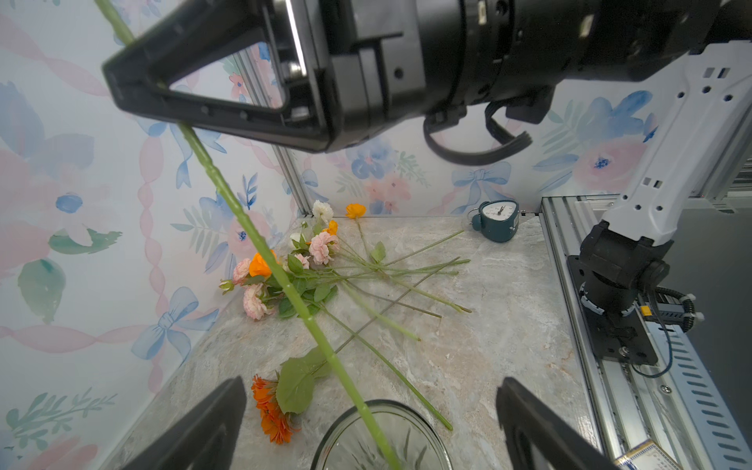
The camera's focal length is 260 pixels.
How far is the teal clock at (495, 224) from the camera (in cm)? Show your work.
Actual size: about 9.2 cm
Edge pixels: (495, 201), (495, 241)
Size in the image = 241 - 201 = 40 px
Distance from the camera = focal length * actual size / size in the image = 260 * 9.2 / 40 = 59.8 cm
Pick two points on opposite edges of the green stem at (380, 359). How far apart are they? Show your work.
Actual size: about 26.8 cm
Edge pixels: (336, 317), (452, 427)
Size in the image = sqrt((452 - 336)^2 + (427 - 317)^2) = 160 px
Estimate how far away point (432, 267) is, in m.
0.580
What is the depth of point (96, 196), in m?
0.437
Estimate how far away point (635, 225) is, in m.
0.339
